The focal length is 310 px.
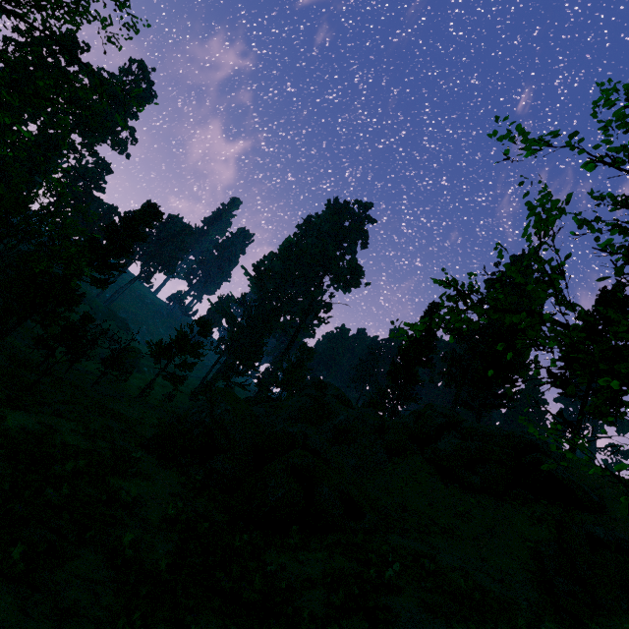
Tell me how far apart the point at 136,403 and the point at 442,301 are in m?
34.9

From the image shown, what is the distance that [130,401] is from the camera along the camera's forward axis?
31.8 m

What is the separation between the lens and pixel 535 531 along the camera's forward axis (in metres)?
14.3

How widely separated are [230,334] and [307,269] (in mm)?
22676

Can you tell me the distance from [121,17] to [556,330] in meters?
17.6

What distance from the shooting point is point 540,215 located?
11.2 feet

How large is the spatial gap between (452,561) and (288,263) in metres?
66.7

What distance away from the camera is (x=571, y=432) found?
4461 millimetres

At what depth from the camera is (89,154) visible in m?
68.8

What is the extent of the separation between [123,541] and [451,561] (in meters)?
12.2

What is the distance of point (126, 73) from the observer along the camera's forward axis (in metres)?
68.4

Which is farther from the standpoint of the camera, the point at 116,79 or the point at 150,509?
the point at 116,79

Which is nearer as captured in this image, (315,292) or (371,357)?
(315,292)

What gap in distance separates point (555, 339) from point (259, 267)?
77033mm

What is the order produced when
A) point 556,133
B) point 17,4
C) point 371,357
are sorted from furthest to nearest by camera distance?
point 371,357, point 17,4, point 556,133

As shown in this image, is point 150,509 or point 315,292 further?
point 315,292

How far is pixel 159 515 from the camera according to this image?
10.4 meters

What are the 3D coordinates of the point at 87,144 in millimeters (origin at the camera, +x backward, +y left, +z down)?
(-68250, 49161, -36791)

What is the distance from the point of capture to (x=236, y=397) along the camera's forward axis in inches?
854

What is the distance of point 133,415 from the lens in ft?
86.5

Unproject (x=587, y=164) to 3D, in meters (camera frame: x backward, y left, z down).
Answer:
(-3.15, -2.74, -1.50)

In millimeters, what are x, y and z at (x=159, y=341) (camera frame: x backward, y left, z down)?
(-34531, 16996, 2968)

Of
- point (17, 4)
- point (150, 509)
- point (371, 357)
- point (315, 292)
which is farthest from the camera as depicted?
point (371, 357)
